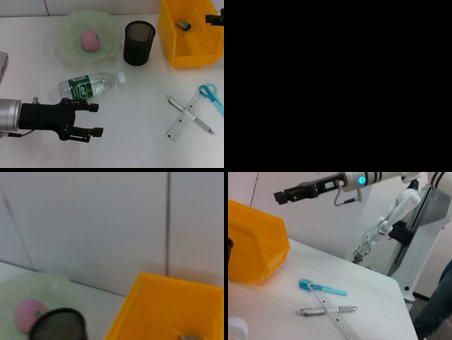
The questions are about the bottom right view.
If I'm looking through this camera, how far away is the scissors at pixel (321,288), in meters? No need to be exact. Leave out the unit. 0.50
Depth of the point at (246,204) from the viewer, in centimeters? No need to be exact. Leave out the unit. 77
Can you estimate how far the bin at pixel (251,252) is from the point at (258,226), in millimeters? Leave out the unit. 121
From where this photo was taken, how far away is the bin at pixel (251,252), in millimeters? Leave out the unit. 387
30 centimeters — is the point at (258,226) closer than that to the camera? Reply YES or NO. NO
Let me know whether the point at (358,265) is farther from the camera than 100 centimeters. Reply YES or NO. NO
